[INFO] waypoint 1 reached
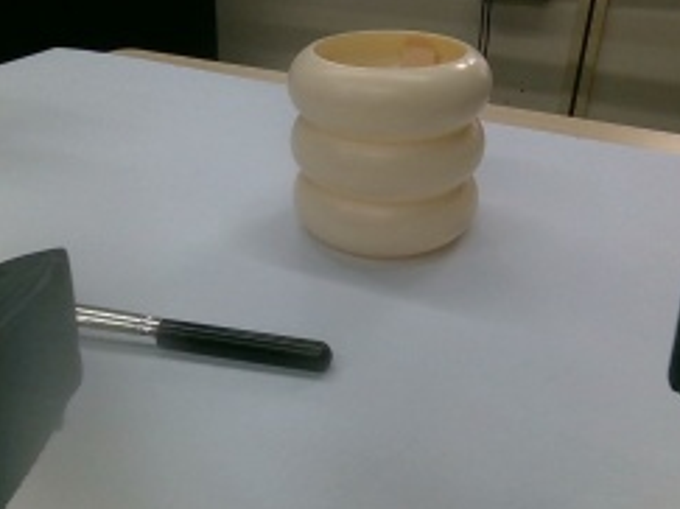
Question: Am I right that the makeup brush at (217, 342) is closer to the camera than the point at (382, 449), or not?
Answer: Nope

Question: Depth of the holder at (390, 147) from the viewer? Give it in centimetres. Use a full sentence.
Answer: The camera is separated from the holder at (390, 147) by 28.5 cm.

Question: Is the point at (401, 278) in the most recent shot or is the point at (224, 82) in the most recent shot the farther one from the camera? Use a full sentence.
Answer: Of the point at (401, 278) in the most recent shot and the point at (224, 82) in the most recent shot, the camera is farther from the point at (224, 82) in the most recent shot.

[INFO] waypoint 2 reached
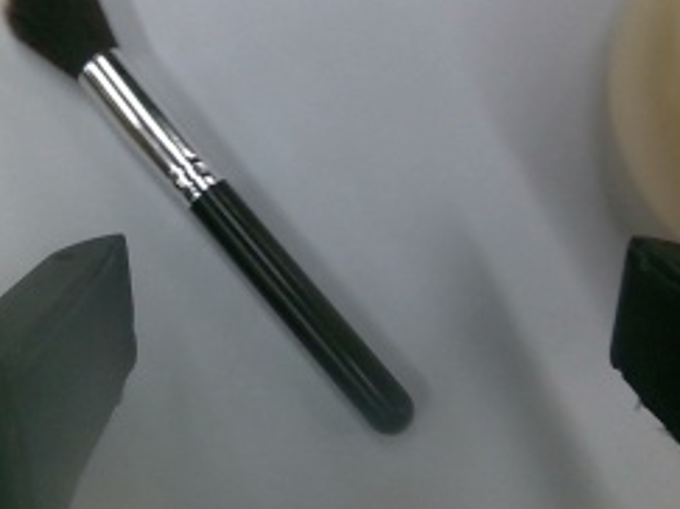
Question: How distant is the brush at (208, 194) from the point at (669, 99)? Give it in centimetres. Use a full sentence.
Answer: The straight-line distance between the point at (669, 99) and the brush at (208, 194) is 10.6 cm.

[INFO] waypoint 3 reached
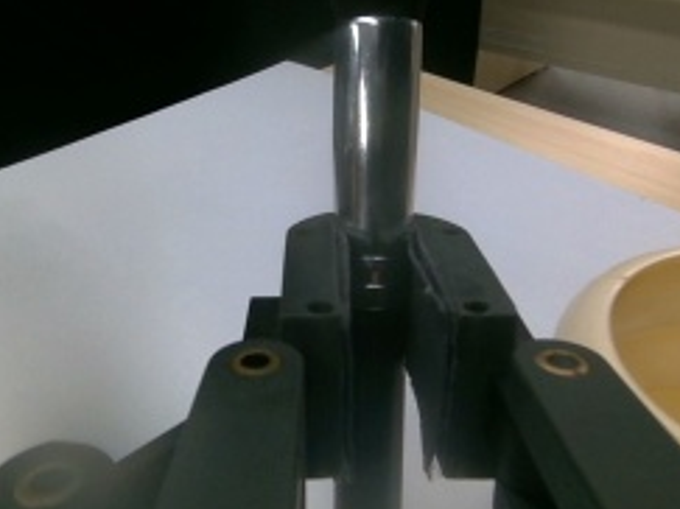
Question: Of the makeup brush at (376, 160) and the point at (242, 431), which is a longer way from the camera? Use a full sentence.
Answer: Of the makeup brush at (376, 160) and the point at (242, 431), the one farther from the camera is the makeup brush at (376, 160).

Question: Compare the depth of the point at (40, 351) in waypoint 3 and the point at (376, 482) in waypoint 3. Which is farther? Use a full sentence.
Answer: As for the point at (40, 351) in waypoint 3 and the point at (376, 482) in waypoint 3, the farther away is the point at (40, 351) in waypoint 3.

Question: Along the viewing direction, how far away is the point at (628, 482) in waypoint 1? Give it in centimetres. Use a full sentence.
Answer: The z-distance from the camera to the point at (628, 482) in waypoint 1 is 20.7 cm.

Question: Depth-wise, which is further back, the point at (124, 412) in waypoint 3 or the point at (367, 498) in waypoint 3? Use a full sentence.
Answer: In terms of distance to the camera, between the point at (124, 412) in waypoint 3 and the point at (367, 498) in waypoint 3 the larger belongs to the point at (124, 412) in waypoint 3.

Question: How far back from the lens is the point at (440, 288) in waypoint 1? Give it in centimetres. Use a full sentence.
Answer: In camera coordinates, the point at (440, 288) in waypoint 1 has a depth of 29.8 cm.

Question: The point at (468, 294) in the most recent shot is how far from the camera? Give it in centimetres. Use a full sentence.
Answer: The range from the camera to the point at (468, 294) in the most recent shot is 7.8 cm.

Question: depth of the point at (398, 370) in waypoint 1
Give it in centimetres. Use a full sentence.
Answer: The camera's distance to the point at (398, 370) in waypoint 1 comes out to 25.1 cm.

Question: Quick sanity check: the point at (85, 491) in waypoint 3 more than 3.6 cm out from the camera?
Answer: Yep

